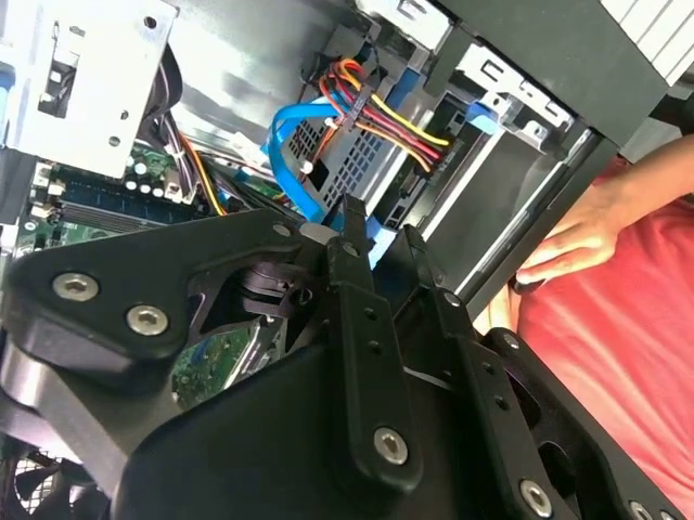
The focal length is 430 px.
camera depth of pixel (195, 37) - 27.7 centimetres
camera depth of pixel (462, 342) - 10.0 centimetres
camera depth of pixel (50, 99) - 13.0 centimetres
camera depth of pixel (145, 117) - 20.7 centimetres
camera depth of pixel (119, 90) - 13.6 centimetres
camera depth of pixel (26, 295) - 6.4 centimetres
